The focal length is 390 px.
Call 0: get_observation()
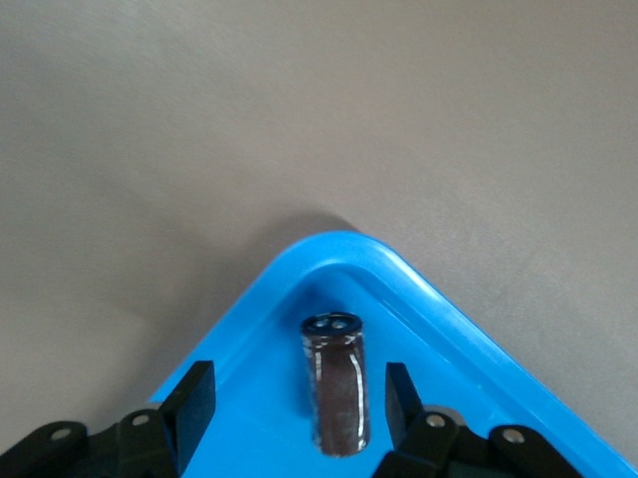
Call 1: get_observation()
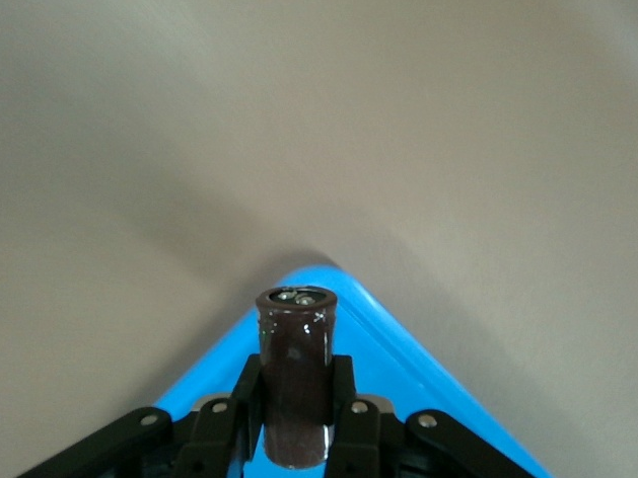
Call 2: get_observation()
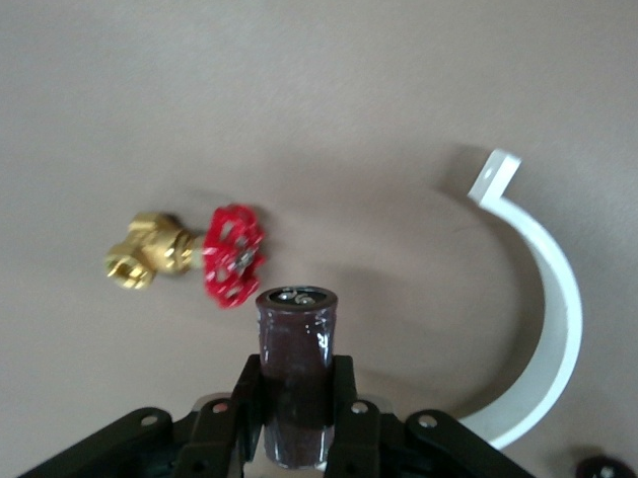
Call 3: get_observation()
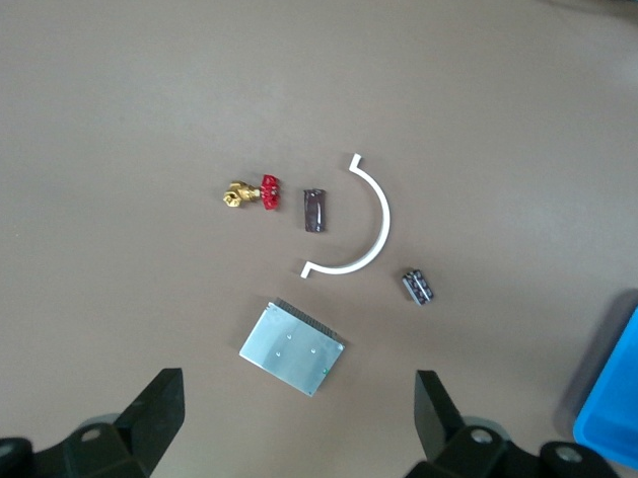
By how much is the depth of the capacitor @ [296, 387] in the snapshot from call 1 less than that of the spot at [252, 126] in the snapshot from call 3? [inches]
17.9
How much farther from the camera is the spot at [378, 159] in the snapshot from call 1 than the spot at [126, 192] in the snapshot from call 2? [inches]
2.1
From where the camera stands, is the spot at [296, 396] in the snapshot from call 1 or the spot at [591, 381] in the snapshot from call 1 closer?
spot at [296, 396] in the snapshot from call 1
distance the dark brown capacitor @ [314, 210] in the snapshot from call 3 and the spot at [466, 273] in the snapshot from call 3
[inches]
10.0
